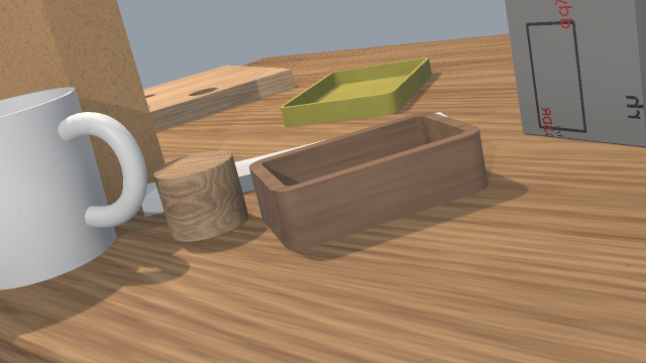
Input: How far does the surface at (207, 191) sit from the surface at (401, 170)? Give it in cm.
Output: 8.5 cm
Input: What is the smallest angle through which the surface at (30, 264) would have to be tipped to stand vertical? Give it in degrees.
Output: 3°
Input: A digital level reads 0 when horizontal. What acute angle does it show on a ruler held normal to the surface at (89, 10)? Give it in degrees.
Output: 0°
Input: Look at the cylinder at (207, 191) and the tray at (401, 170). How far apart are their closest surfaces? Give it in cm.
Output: 0.7 cm
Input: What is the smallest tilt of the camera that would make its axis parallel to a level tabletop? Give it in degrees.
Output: 17°
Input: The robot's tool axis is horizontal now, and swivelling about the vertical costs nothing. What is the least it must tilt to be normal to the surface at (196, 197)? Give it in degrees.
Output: 0°
